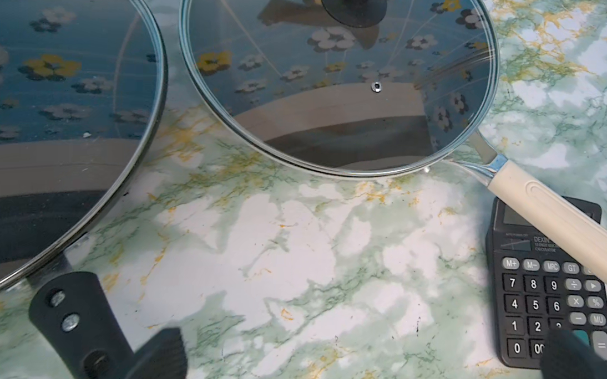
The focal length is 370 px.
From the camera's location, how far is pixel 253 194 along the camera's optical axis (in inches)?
14.72

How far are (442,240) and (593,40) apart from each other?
409 mm

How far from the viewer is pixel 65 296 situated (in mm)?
251

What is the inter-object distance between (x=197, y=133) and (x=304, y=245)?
0.496 ft

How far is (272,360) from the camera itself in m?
0.328

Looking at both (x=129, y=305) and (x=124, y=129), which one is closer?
(x=124, y=129)

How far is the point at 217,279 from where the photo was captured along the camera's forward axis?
34.7 centimetres

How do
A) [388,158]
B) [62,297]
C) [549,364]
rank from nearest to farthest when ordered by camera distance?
1. [549,364]
2. [62,297]
3. [388,158]

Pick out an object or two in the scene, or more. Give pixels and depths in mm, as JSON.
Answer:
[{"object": "black pan handle", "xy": [82, 332], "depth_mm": 243}]

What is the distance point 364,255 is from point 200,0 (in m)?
0.273

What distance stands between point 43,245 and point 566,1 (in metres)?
0.700

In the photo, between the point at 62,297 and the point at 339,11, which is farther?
the point at 339,11

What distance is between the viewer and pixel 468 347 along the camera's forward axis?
0.339 meters

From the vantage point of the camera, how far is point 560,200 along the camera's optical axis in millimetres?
279

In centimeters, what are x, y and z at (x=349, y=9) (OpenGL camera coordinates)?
(4.1, 14.9, -30.9)

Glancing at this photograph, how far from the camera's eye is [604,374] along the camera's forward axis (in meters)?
0.073

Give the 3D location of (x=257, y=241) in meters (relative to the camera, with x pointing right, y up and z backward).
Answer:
(-0.039, -0.042, -0.359)

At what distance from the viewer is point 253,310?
0.340m
